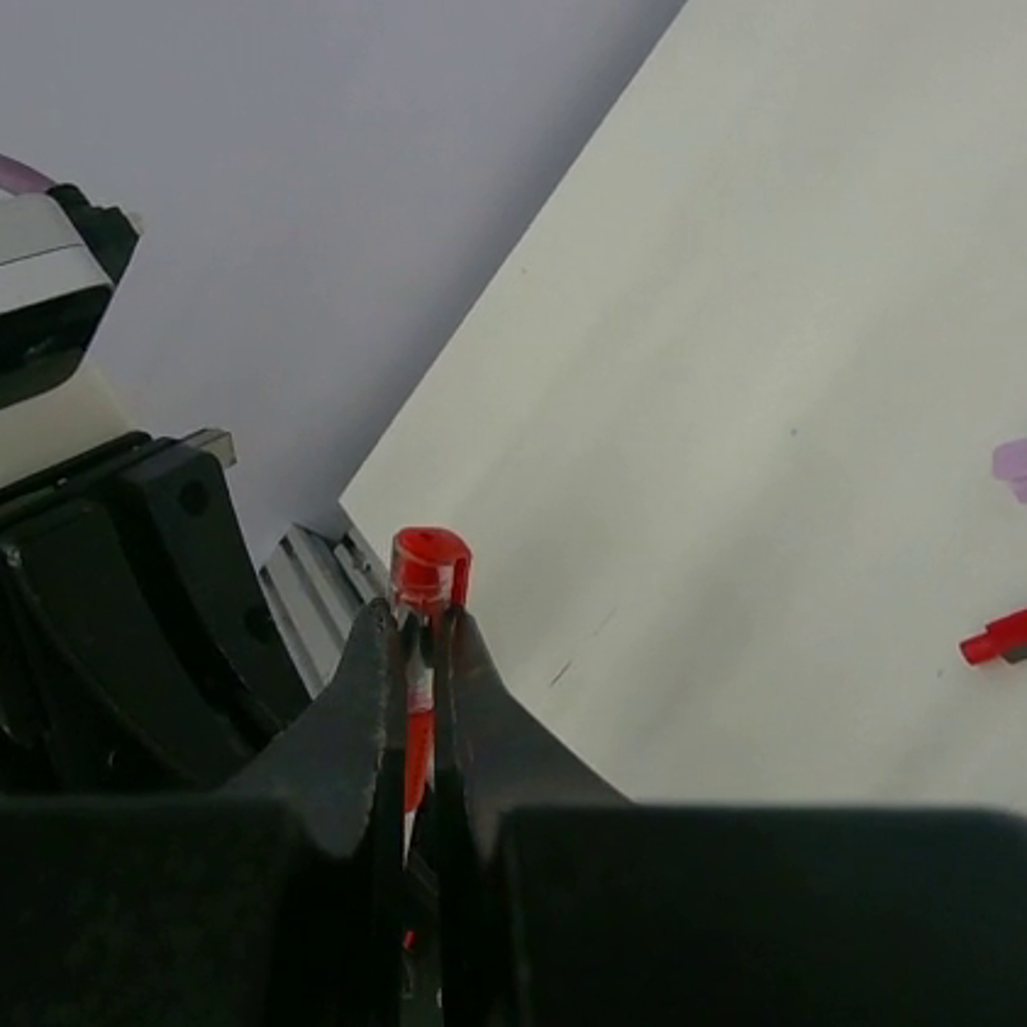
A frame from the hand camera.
A list sorted from nearest to farthest from the camera puts the red pen cap at column 430, row 569 before the small red cap at column 1023, row 633. Is that order correct or wrong?
correct
If the gripper always grabs whichever remaining object is closest to the camera, would it grab the red pen cap at column 430, row 569 earlier than the small red cap at column 1023, row 633?
yes
Viewed from the camera, which direction does the red pen cap at column 430, row 569 move if it trades places with the small red cap at column 1023, row 633: right or left?
right
